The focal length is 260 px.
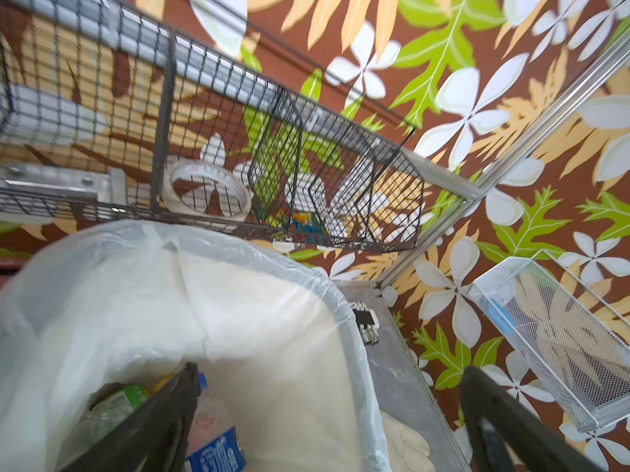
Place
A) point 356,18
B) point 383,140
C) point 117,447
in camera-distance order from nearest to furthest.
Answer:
point 117,447
point 356,18
point 383,140

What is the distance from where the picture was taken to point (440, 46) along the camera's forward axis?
1.194 ft

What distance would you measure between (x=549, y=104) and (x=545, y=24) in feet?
0.679

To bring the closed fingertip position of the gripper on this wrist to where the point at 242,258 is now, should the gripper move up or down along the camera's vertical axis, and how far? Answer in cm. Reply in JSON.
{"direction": "up", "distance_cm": 3.0}

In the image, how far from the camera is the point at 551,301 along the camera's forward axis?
536 millimetres

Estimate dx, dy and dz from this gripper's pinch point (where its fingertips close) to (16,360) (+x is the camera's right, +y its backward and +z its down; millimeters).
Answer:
(-161, -54, 11)

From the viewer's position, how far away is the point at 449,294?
0.721 m

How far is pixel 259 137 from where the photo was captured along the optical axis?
0.380 meters

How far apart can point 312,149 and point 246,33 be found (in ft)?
0.563

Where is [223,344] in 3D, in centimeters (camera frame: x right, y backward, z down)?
(-11.5, -34.4, 12.8)

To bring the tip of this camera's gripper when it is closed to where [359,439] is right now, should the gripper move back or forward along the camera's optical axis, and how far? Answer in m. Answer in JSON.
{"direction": "forward", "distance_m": 0.115}

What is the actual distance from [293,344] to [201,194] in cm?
25.9

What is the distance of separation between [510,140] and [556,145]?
87mm

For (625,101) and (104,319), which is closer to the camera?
(104,319)

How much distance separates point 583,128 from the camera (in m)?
0.521

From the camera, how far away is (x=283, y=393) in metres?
0.319

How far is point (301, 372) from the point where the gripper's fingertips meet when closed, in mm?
228

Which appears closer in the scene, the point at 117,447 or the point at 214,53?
the point at 117,447

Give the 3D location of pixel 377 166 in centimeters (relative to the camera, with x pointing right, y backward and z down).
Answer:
(11.6, -48.6, -12.0)

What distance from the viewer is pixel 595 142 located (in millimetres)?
503

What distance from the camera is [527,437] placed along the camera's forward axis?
6.1 centimetres

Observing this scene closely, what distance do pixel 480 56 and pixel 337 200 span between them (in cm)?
31.8

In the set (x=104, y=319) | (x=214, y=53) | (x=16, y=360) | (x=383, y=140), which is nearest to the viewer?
(x=16, y=360)

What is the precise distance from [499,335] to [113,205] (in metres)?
0.756

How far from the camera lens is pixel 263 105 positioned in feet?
1.022

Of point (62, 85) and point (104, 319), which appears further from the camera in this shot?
point (62, 85)

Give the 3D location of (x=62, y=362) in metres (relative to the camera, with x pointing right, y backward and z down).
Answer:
(-0.181, -0.201, 0.085)
